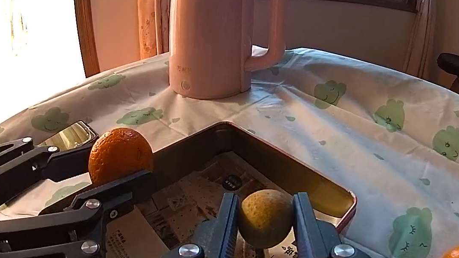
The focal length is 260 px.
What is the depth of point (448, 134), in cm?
28.6
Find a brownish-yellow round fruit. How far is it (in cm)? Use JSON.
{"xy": [265, 216], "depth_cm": 10.4}
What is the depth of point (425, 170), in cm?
26.0
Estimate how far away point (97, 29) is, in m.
0.807
